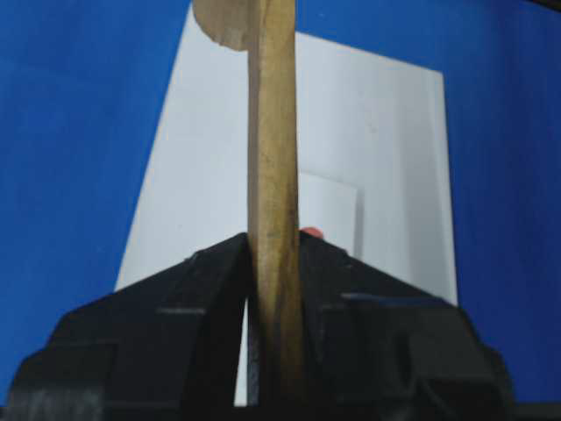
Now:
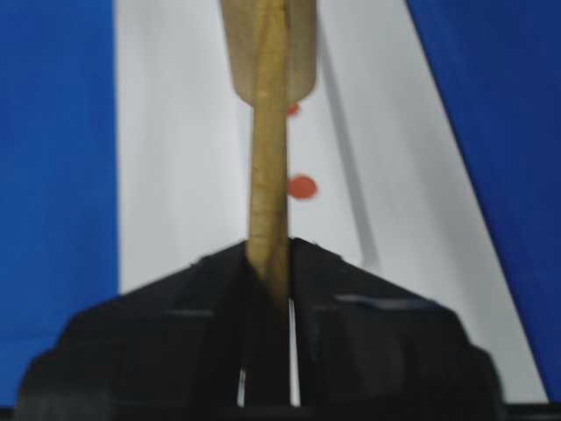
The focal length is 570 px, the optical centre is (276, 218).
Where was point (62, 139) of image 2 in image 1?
[37, 264]
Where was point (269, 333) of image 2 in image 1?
moved
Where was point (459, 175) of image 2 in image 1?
out of view
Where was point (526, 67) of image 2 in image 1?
[544, 309]
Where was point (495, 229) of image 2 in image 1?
out of view
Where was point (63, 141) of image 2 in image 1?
[37, 267]
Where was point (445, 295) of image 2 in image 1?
out of view
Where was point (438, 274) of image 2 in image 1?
out of view
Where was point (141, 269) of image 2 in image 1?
out of view
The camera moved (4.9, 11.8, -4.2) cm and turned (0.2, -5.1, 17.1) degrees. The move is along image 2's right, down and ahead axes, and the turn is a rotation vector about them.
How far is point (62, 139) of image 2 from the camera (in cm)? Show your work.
In image 1: (37, 264)
Lens distortion: small
With the camera's turn undone = (37, 264) rotated by (-0.2, 5.1, -17.1) degrees = (117, 323)
Disparity in y = 323 - 139 = 184 px
Pixels from centre = 323 - 218 = 105 px
Depth = (focal length * move down - pixels from centre * move ahead) / disparity = (570 * 11.8 - 105 * (-4.2)) / 184 = (6726 - (-441)) / 184 = 7167 / 184 = 39.0 cm
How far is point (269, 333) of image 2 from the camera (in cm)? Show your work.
In image 1: it moved, so can't triangulate
Estimated depth ≈ 13.3 cm
